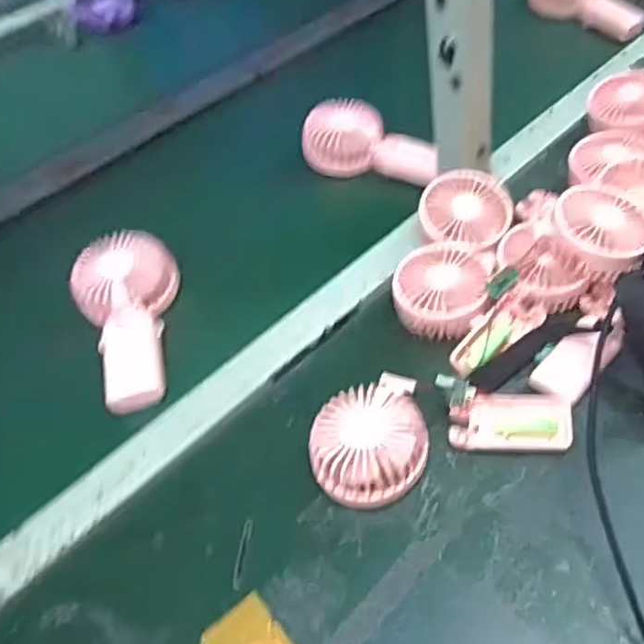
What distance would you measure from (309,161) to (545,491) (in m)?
0.482

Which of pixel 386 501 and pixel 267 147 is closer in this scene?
pixel 386 501

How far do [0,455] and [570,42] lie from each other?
0.913m

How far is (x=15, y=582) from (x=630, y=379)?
0.487 meters

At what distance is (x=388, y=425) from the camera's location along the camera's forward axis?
1.636ft

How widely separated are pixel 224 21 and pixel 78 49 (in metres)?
0.240

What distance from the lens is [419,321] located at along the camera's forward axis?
1.919ft

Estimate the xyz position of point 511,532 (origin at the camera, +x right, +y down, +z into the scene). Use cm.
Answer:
(13.8, 15.3, 46.6)

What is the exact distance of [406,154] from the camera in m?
0.778

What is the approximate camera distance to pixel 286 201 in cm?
80.4

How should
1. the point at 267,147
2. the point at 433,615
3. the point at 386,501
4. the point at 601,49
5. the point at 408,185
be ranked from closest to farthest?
the point at 433,615 < the point at 386,501 < the point at 408,185 < the point at 267,147 < the point at 601,49

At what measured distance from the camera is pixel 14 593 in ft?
1.704

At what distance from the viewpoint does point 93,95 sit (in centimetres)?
113.4

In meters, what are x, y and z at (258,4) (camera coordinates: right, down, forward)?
(-0.100, -0.560, 1.263)

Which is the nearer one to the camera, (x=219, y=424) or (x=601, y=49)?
(x=219, y=424)

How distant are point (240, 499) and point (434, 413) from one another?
167 mm

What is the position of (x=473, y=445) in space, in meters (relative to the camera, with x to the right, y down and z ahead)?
(0.120, 0.097, 0.511)

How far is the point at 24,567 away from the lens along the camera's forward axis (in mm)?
530

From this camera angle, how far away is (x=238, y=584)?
489mm

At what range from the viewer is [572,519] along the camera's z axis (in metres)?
0.461

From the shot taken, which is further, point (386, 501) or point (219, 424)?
point (219, 424)

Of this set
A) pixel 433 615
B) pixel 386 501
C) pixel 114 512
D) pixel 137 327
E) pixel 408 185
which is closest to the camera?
pixel 433 615

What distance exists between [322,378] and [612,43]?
28.35 inches
